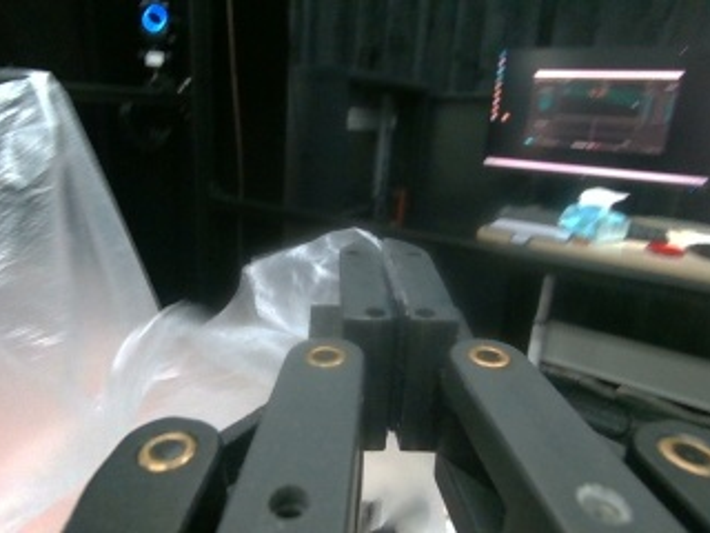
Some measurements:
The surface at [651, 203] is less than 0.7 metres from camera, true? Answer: no
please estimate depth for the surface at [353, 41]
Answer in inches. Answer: approximately 83.4 inches
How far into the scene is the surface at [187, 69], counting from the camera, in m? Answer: approximately 1.371 metres
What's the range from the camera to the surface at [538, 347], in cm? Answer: approximately 160.2 centimetres
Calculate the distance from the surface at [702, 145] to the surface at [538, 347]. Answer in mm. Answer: approximately 733 millimetres
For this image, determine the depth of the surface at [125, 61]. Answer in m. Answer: approximately 1.307 metres
